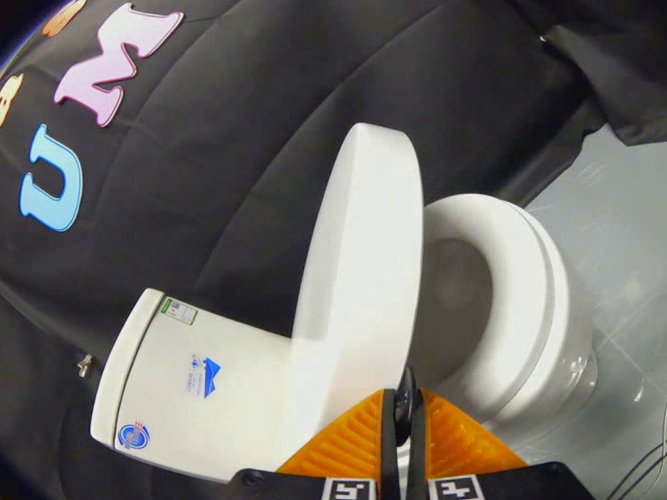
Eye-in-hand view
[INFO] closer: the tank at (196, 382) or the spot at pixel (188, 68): the tank at (196, 382)
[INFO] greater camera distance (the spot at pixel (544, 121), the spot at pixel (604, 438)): the spot at pixel (544, 121)
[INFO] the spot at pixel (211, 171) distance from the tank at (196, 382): 50.8 centimeters
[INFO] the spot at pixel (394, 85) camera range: 61.7 centimeters
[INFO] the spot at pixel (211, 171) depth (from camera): 67.1 centimeters
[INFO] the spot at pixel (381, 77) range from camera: 60.3 centimeters
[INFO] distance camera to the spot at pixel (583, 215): 64.5 centimeters
